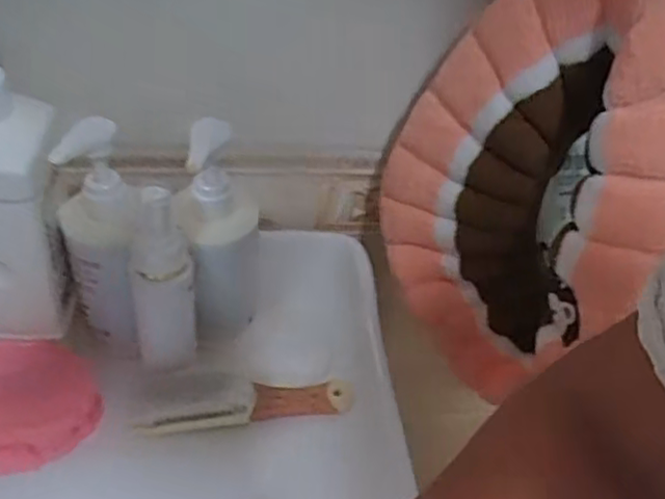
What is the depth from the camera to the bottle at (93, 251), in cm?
50.1
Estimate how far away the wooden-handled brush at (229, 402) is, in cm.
52.3
